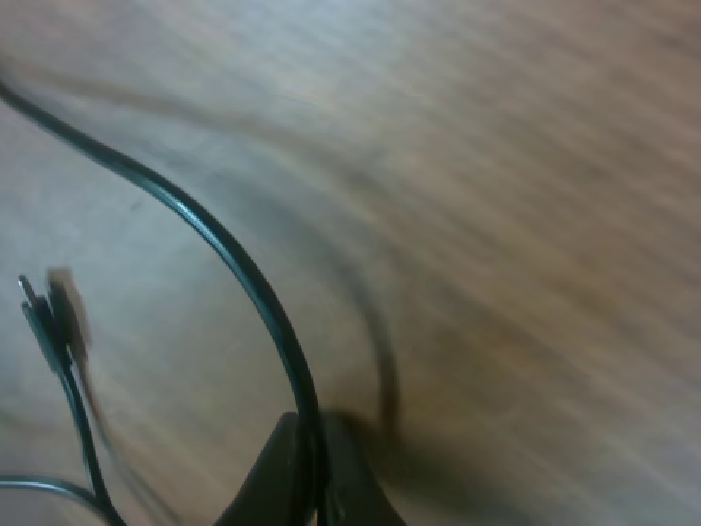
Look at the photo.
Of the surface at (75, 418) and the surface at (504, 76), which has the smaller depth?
the surface at (504, 76)

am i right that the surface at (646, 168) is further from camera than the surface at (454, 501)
no

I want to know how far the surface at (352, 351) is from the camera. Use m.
0.092 metres

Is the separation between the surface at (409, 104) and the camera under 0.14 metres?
yes

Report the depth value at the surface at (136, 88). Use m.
0.095 metres

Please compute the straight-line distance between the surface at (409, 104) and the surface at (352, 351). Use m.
0.046 metres

